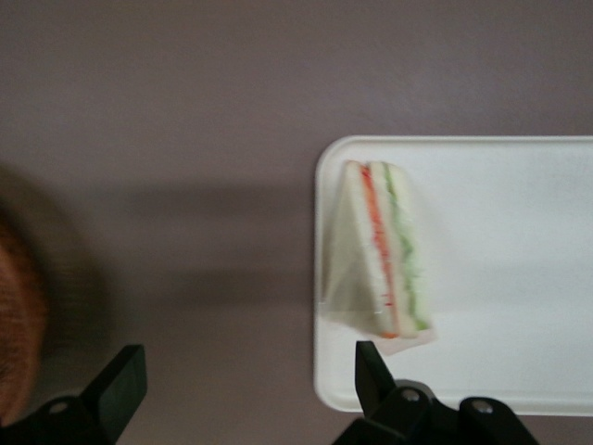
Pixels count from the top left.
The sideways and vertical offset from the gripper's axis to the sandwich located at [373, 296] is 8 cm to the right and 4 cm down.
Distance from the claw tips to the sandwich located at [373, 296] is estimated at 19 cm.
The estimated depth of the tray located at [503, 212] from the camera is 32 cm.
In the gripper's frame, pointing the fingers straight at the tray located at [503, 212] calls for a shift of 20 cm to the right and 4 cm up.
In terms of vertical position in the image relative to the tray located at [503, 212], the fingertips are further down.
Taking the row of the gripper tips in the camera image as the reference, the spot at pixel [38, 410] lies below it.
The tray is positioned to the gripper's right.
